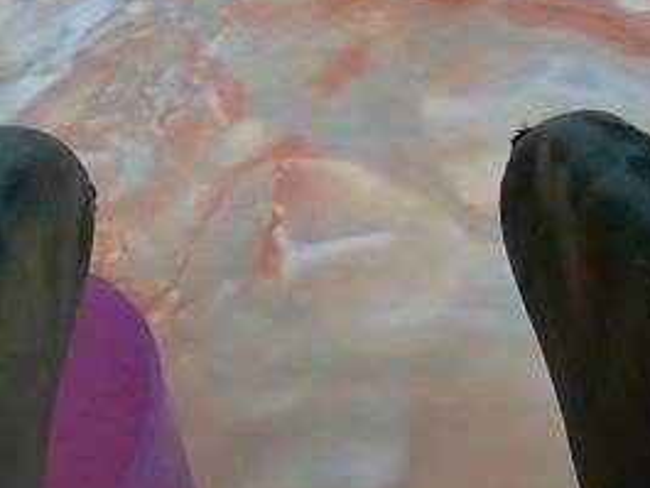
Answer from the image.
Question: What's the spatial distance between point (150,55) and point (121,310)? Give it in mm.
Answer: 242

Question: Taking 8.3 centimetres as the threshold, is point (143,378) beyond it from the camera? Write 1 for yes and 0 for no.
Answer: 1

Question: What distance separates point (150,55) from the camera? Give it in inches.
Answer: 14.7

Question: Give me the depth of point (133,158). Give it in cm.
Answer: 32.4

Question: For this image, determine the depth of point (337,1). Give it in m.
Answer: 0.377

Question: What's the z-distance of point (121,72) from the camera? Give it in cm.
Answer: 36.8

